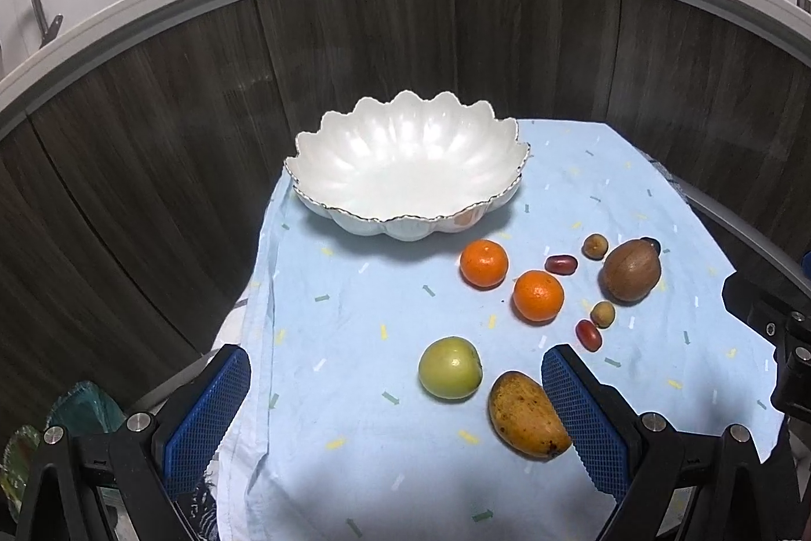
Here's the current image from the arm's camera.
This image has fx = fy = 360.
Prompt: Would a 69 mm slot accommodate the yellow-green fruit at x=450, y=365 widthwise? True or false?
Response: True.

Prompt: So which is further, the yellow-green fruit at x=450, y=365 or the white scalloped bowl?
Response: The white scalloped bowl.

